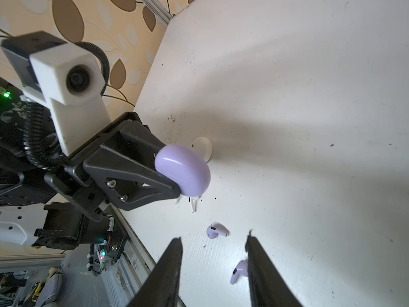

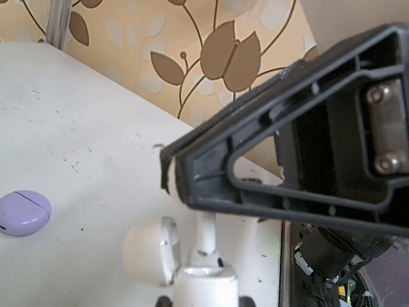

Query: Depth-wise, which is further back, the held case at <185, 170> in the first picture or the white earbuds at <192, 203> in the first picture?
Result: the white earbuds
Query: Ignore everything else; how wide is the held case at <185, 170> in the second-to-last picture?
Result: around 2.9 cm
